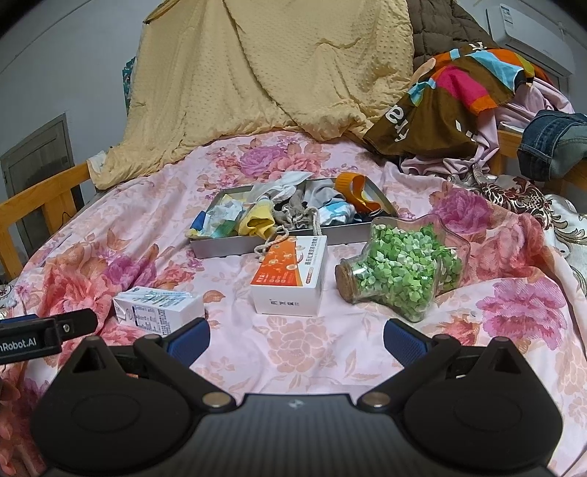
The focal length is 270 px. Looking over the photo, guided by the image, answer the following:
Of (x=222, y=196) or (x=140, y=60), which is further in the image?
(x=140, y=60)

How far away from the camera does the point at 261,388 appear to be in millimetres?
235

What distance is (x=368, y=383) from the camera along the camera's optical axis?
0.727 ft

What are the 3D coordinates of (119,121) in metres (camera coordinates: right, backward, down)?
(-0.943, -1.093, -0.714)

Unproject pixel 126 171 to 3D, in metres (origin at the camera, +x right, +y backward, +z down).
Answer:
(-0.525, -0.688, -0.259)

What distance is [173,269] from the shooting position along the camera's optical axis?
1.325 ft

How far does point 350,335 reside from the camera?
27.0cm

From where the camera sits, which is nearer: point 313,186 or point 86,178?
point 313,186

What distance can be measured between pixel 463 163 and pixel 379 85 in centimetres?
42.3

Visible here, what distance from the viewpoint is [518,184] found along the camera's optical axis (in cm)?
34.5

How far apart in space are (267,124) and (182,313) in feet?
2.275

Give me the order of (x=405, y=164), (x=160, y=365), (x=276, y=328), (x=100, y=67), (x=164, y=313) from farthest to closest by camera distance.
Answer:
(x=100, y=67) > (x=405, y=164) > (x=276, y=328) > (x=164, y=313) > (x=160, y=365)

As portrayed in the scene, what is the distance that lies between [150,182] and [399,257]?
0.600m

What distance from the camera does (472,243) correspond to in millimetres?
363

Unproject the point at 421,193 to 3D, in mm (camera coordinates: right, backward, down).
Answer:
(269, -537, -133)

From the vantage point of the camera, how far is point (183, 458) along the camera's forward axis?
36 millimetres

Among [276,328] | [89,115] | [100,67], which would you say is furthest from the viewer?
[89,115]

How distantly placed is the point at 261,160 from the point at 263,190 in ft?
1.031

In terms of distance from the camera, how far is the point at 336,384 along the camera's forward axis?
22.3cm

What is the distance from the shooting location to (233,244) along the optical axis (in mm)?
435

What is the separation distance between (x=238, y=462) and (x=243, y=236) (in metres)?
0.401

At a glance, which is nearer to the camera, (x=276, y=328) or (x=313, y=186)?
(x=276, y=328)

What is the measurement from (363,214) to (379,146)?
1.088 ft
